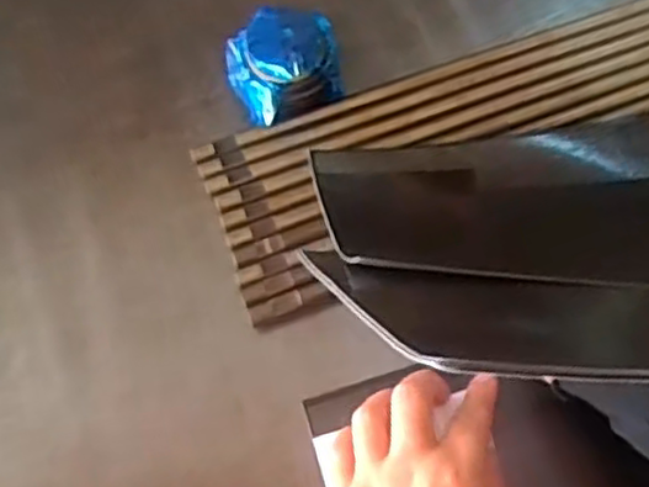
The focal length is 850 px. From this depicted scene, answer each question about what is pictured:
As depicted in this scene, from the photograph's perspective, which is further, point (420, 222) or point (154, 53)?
point (154, 53)

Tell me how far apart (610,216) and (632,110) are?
81mm

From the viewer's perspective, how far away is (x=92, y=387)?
517 millimetres

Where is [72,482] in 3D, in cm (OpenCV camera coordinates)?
(-14.3, 13.6, 49.4)

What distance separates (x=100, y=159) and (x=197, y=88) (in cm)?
8.2

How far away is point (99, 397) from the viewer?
51.4cm

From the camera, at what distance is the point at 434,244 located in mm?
488

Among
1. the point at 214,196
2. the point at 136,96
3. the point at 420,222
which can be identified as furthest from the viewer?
the point at 136,96

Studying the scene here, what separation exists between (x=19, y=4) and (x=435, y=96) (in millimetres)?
330

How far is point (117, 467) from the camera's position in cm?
49.4

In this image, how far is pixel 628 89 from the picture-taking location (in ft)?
1.790

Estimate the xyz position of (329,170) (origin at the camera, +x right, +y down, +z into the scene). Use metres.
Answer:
(0.003, -0.043, 0.508)

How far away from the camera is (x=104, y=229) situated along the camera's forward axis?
56.1cm

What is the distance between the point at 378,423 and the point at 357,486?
0.033 m

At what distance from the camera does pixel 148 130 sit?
23.14 inches

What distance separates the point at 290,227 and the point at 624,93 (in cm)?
23.4

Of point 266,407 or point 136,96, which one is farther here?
point 136,96

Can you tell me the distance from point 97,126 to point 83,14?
106 millimetres

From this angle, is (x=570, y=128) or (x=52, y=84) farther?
(x=52, y=84)

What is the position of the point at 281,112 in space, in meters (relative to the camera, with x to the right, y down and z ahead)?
(-0.028, -0.084, 0.554)

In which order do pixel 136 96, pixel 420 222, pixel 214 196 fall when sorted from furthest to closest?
1. pixel 136 96
2. pixel 214 196
3. pixel 420 222

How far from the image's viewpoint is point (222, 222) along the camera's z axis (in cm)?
53.8

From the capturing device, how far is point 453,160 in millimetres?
516
